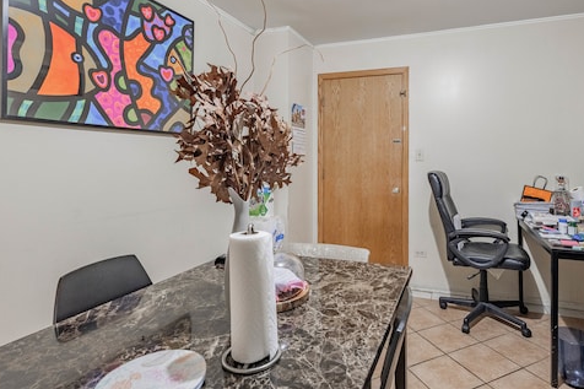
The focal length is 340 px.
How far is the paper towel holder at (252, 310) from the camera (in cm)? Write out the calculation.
Edge pixels: (257, 231), (251, 373)
True size: about 31.7 cm
Size in pixels = sqrt((257 - 251)^2 + (373 - 231)^2) = 142 px
Depth = focal length * true size / size in pixels = 340 * 31.7 / 142 = 75.9 cm
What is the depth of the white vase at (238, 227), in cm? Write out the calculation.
Edge pixels: (235, 191), (228, 315)
True size: about 30.8 cm
Size in pixels = sqrt((235 - 228)^2 + (315 - 191)^2) = 124 px
Depth = focal length * true size / size in pixels = 340 * 30.8 / 124 = 84.5 cm
